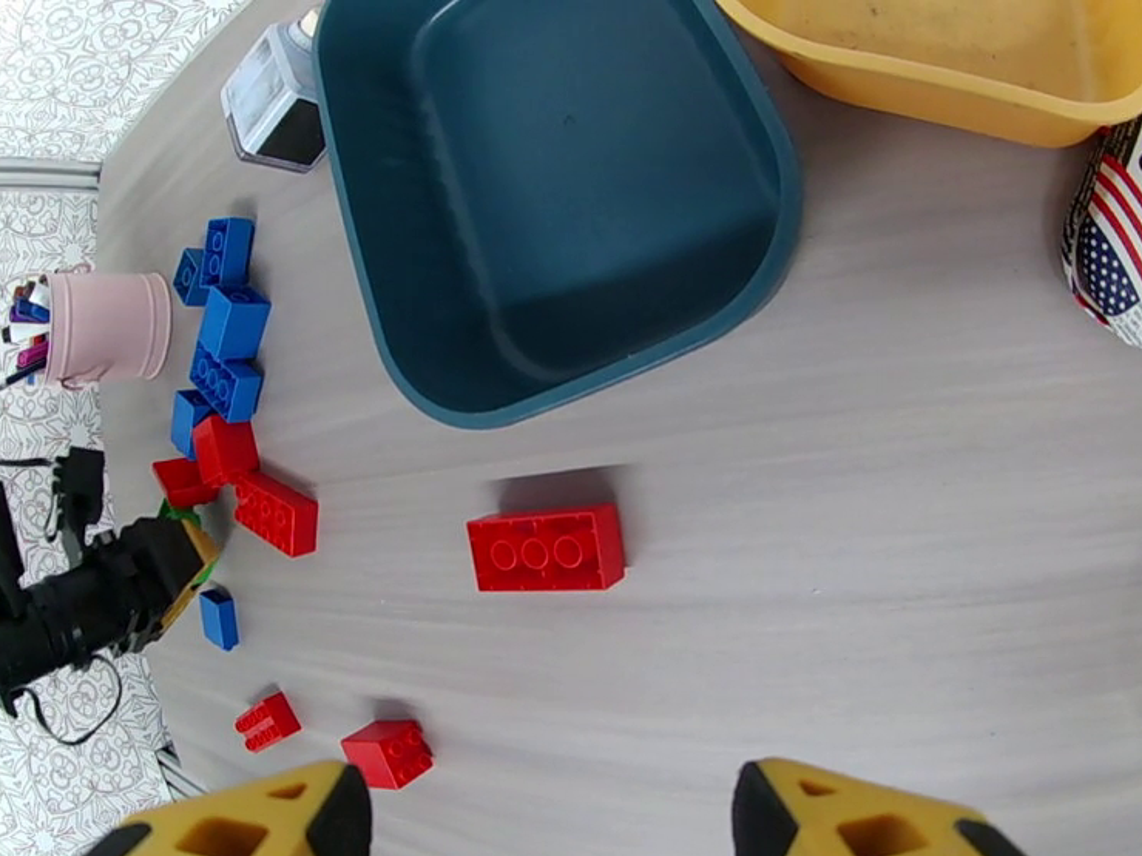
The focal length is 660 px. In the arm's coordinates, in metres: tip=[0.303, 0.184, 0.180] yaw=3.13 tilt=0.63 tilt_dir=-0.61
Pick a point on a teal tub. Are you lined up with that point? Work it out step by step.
Teal tub: at (568, 185)
Going straight down, the gripper lands at: (800, 552)
Offset right in the picture ≈ -0.096 m
Offset up in the picture ≈ 0.146 m
Picture right, in the arm's axes = (cos(yaw), sin(yaw)) = (cos(3.13), sin(3.13)) = (-1.000, 0.012)
Picture up, in the arm's axes = (-sin(yaw), cos(yaw)) = (-0.012, -1.000)
Move = offset right · picture right + offset up · picture up = -0.096 · (-1.000, 0.012) + 0.146 · (-0.012, -1.000) = (0.094, -0.147) m
Goal = tip + move = (0.303, 0.184) + (0.094, -0.147) = (0.397, 0.037) m
Length of the move = √(0.094² + (-0.147)²) = 0.174 m
Lined up (within 0.02 m)? 0.174 ≥ 0.02, so no
